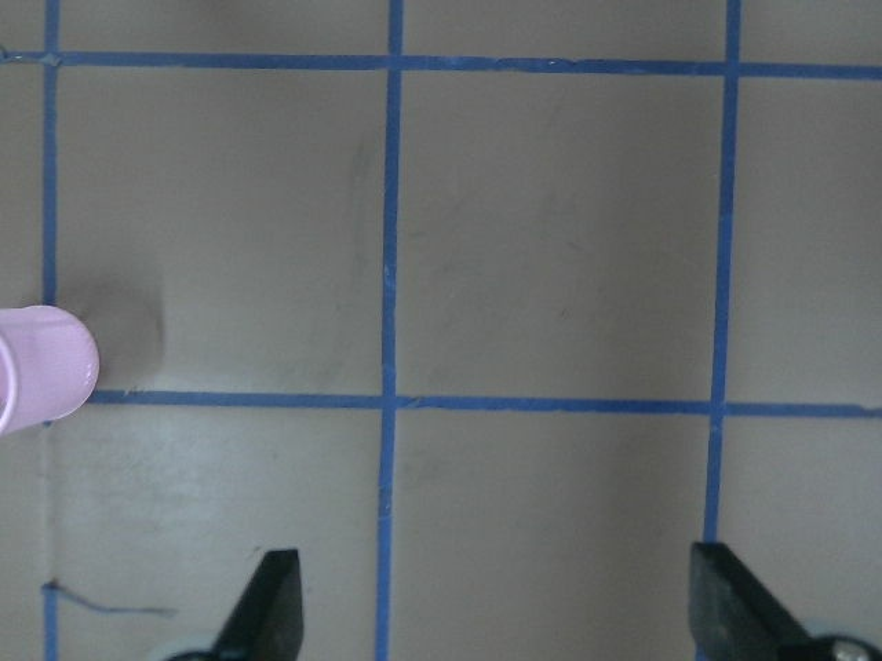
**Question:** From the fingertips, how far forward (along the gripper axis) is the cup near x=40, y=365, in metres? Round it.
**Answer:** 0.23

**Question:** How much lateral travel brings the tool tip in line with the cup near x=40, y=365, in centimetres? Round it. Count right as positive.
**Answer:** -26

